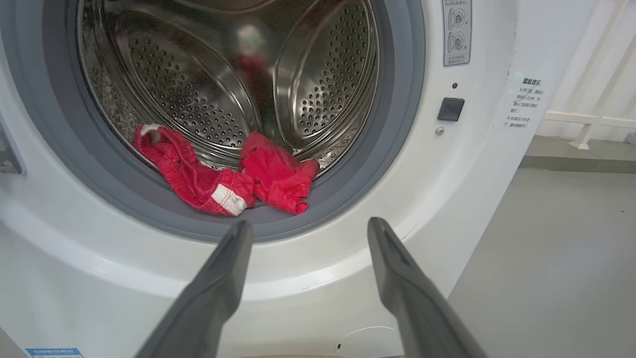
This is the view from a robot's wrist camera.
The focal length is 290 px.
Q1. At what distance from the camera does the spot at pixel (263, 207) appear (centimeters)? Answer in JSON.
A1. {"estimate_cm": 36.1}

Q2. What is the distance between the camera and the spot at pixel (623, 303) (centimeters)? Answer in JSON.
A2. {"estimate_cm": 68.3}

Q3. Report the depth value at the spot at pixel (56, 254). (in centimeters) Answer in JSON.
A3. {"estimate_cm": 28.2}

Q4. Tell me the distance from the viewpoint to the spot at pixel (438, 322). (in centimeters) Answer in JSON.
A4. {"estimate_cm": 6.2}

